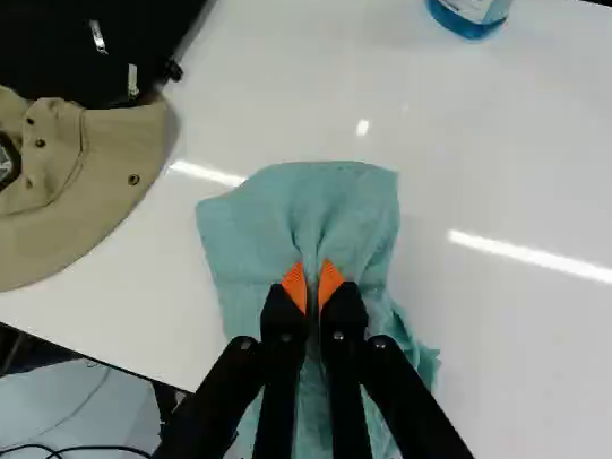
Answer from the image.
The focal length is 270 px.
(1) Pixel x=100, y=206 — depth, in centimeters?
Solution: approx. 27.7 cm
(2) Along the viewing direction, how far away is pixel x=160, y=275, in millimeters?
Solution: approx. 253 mm
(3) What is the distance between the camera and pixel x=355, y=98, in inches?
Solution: approx. 12.4 in
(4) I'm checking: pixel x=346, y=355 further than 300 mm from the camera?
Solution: no
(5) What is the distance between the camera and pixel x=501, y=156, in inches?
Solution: approx. 11.0 in
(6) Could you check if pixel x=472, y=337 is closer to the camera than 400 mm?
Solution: yes
